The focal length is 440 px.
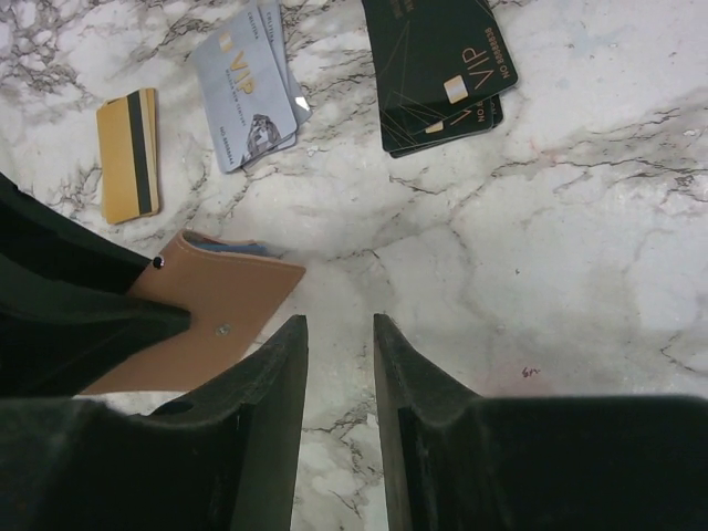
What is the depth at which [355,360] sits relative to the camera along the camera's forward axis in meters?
0.228

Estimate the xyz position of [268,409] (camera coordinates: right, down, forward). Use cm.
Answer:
(-1.7, 2.7, 8.1)

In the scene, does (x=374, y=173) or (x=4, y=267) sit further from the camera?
(x=374, y=173)

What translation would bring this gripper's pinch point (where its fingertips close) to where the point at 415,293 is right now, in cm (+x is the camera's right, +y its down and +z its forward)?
(3.5, -0.7, 6.4)

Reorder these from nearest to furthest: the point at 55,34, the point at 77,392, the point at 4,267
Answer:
the point at 4,267
the point at 77,392
the point at 55,34

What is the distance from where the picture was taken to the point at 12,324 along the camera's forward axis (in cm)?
13.7

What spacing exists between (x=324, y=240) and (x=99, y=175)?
0.202 metres

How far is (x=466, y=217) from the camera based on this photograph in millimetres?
202

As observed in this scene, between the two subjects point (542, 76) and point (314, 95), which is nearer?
point (542, 76)

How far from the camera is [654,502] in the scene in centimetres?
2.9

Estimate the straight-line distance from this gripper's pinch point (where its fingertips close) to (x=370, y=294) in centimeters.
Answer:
7.6

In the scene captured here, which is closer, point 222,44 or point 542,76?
point 542,76

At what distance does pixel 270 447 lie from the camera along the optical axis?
0.269ft

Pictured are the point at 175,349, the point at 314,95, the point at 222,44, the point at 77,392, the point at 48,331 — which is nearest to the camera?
the point at 48,331

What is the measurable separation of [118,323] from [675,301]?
21.9 cm

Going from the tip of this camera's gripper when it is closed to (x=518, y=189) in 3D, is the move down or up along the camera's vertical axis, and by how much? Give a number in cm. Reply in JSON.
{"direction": "up", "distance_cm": 5.4}

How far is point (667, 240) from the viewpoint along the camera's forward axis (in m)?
0.167

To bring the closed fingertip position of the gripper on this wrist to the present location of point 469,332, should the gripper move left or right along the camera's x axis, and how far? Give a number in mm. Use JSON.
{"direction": "right", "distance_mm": 58}

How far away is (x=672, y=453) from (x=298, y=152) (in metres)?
0.232

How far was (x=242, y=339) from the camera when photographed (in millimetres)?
245

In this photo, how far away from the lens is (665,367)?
0.168 meters

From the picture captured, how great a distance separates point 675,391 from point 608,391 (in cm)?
2.3

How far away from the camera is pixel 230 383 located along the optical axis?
0.289ft

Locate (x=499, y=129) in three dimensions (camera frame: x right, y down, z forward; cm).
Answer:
(6.4, -6.2, 19.5)

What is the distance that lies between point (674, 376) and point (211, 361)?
21.4 cm

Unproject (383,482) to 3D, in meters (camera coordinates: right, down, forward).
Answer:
(0.013, 0.110, 0.221)

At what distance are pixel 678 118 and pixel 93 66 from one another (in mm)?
371
